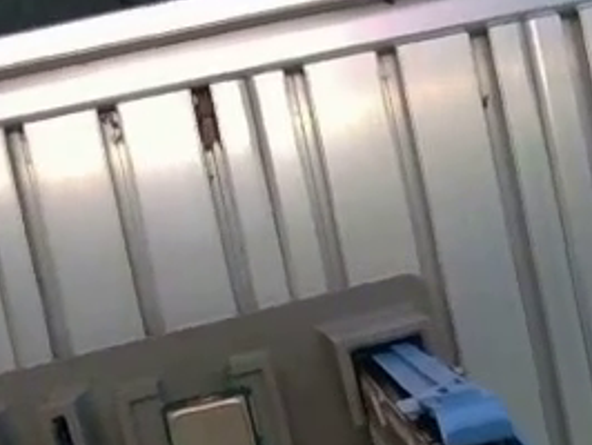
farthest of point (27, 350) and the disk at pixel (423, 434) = point (27, 350)
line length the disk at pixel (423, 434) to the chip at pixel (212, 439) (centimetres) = 14.2
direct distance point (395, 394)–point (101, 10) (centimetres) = 104.1
